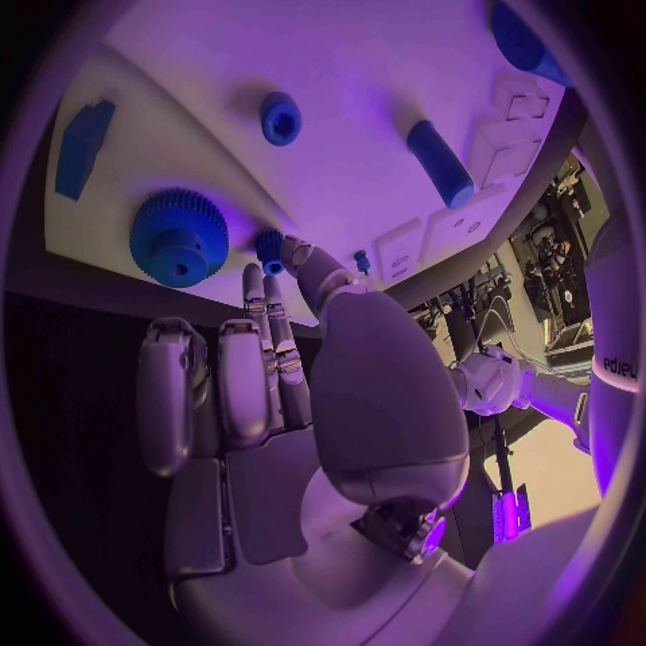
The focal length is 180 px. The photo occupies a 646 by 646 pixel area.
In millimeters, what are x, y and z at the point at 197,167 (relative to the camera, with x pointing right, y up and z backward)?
(-57, 58, -62)

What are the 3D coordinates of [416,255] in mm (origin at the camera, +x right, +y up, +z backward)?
(128, 70, -209)

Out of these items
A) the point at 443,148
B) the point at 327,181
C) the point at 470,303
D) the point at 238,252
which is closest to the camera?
the point at 443,148

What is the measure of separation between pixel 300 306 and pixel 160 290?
17.3 cm

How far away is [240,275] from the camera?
14.8 centimetres

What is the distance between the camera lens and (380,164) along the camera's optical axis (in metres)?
0.086

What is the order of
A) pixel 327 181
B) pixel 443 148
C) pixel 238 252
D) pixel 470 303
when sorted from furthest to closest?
pixel 470 303, pixel 238 252, pixel 327 181, pixel 443 148

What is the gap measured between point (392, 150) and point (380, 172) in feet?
0.050

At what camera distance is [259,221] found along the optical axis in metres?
0.107

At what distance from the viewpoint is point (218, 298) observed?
164 mm

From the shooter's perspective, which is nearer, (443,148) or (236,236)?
(443,148)

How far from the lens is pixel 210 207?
0.080 m

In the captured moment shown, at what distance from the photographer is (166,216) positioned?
0.210 feet

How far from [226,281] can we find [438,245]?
25.2 cm

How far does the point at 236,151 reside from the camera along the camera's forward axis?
0.054m

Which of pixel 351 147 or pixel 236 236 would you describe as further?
pixel 236 236

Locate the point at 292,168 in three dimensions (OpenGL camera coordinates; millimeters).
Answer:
(-12, 59, -74)

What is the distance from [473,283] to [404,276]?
66.1 cm

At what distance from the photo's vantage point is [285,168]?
0.240ft

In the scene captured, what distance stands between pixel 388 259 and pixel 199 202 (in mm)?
187

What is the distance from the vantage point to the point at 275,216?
0.352 feet

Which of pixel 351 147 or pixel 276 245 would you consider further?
pixel 276 245

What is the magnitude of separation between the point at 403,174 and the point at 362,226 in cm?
5.1
